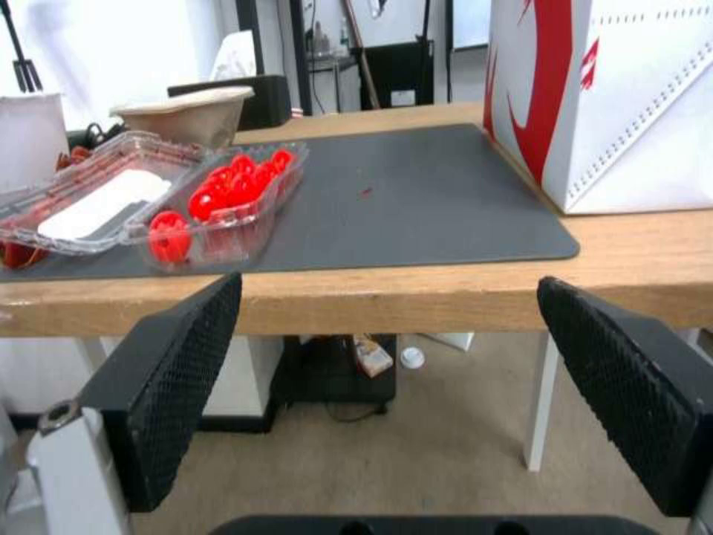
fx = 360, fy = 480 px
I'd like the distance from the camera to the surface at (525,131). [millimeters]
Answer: Somewhere near 326mm.
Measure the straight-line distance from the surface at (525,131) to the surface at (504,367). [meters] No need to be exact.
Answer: About 1.11m.
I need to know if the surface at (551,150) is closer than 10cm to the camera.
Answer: Nope
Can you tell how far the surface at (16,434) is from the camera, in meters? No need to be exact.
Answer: Somewhere near 1.28m.
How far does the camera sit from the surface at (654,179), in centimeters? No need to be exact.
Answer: Depth: 25cm.
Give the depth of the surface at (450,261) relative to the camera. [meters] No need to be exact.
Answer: I'd estimate 0.23m.
